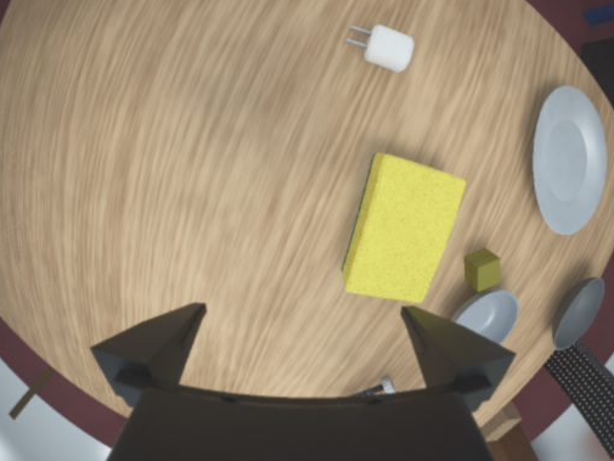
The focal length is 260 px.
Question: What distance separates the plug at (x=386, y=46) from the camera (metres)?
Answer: 0.153 m

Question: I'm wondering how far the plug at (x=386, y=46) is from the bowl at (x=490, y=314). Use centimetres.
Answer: 29.8 cm

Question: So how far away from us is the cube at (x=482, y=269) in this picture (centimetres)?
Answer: 20.5 cm

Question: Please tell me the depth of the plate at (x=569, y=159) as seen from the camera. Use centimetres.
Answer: 18.9 cm

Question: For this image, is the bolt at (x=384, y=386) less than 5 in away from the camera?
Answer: No

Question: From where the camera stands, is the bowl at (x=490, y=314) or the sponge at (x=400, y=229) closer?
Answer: The sponge

